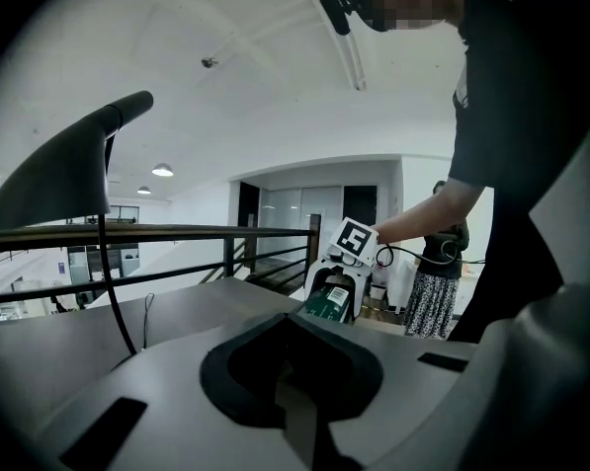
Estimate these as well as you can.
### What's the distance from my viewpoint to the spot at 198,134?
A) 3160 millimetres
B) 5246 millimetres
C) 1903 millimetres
A

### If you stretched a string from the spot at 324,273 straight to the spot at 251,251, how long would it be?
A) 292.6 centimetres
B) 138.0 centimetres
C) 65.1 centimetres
A

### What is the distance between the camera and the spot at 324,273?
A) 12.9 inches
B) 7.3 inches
A

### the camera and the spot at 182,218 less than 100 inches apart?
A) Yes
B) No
B

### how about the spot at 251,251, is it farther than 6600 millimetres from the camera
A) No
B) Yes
A

